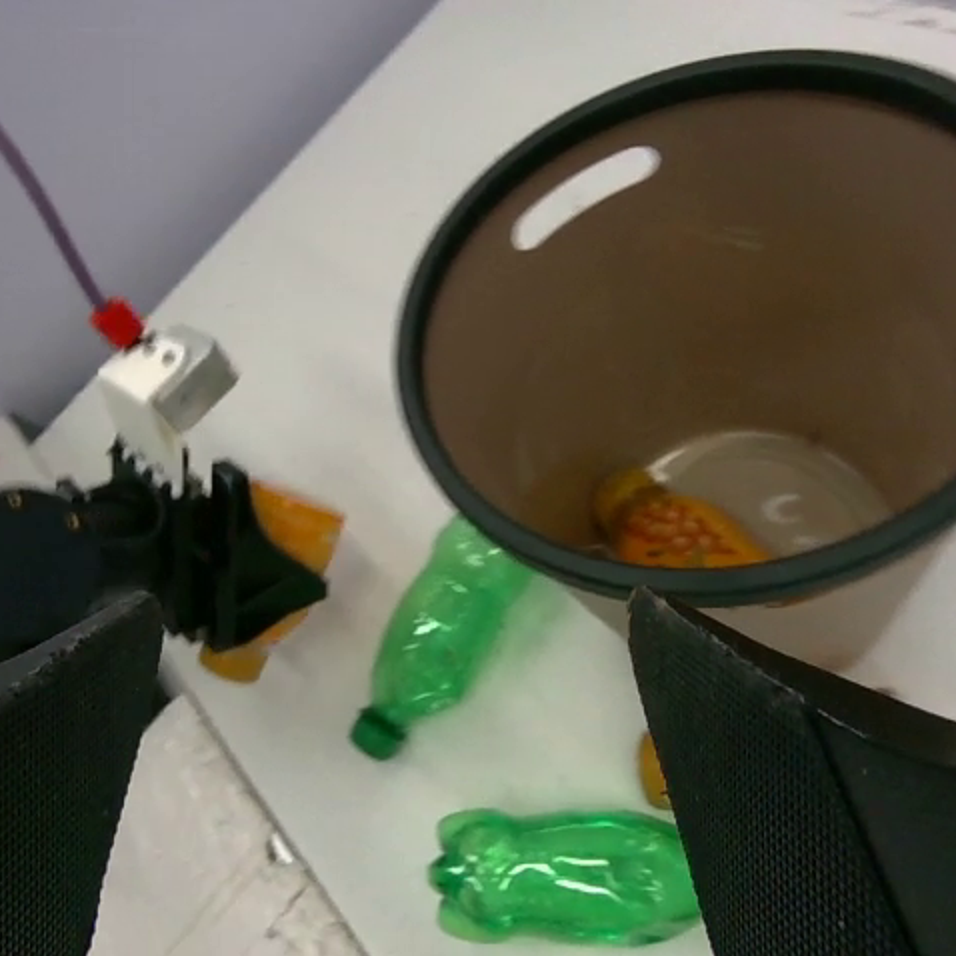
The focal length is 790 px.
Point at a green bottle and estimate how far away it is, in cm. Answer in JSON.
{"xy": [443, 631], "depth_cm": 44.7}
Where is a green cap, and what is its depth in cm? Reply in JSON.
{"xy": [381, 739], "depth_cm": 46.0}
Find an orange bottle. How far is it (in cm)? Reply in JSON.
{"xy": [305, 529], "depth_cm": 43.7}
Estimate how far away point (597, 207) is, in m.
0.315
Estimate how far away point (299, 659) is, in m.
0.533
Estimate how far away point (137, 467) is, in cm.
39.0
